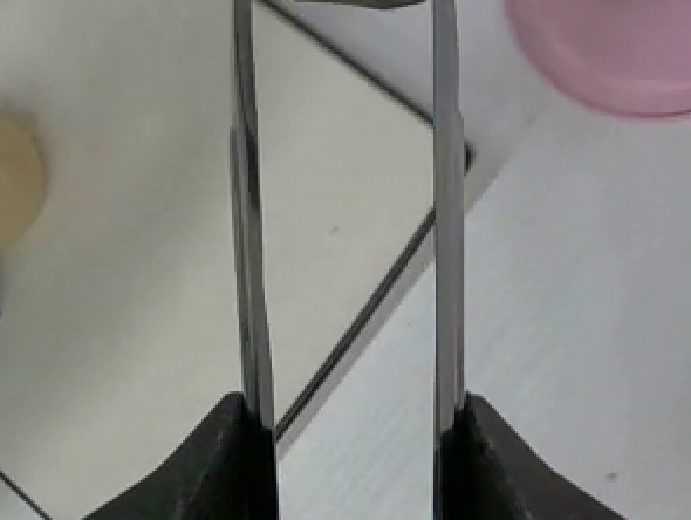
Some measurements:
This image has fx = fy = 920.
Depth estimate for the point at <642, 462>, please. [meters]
0.331 m from the camera.

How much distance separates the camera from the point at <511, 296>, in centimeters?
Its depth is about 34.3 cm.

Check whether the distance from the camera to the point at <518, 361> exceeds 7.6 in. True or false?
true

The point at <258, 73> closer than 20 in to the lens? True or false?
true

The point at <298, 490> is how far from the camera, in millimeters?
I'd estimate 356 mm.

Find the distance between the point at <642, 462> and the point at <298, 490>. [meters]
About 0.131 m apart.

